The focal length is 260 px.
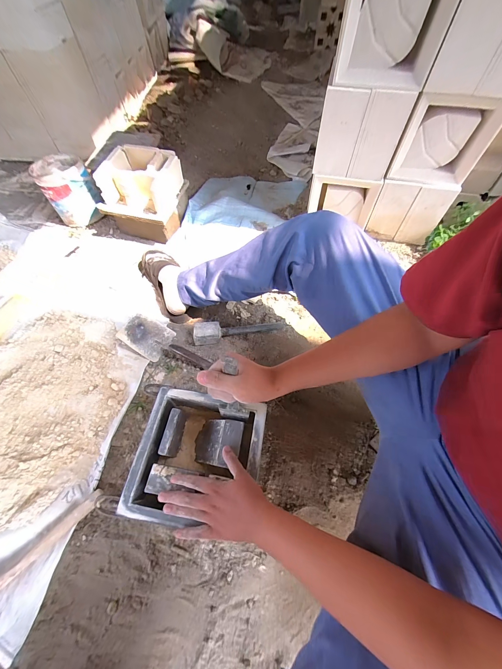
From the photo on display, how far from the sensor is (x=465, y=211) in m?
0.851

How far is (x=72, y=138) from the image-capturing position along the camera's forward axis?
3.770 feet

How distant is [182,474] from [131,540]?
217 millimetres

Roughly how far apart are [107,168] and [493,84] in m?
1.041

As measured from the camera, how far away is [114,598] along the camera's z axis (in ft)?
1.669

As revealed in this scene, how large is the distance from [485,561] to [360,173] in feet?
3.036

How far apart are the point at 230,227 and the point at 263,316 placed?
0.402 metres

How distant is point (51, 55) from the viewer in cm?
90.5

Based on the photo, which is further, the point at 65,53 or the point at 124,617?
the point at 65,53

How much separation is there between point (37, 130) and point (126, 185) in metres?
0.726

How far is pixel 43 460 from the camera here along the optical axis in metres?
0.599

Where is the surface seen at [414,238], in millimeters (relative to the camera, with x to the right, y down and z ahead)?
(571, -335, 917)

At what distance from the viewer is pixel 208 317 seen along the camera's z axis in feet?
2.709

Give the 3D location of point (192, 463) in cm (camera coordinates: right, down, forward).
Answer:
(-12.9, 28.2, 57.4)

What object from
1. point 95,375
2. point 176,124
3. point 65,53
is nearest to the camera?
point 95,375

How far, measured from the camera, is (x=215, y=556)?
53.9 centimetres

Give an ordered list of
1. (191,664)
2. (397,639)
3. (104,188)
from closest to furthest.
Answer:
(397,639) < (191,664) < (104,188)

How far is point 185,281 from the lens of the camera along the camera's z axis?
72.9cm

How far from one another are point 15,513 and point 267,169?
1383 millimetres

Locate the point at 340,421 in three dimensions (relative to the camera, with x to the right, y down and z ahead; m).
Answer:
(0.225, 0.218, 0.657)

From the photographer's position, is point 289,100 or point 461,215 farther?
point 289,100

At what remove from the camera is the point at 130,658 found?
0.470 meters

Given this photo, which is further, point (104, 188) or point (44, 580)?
point (104, 188)
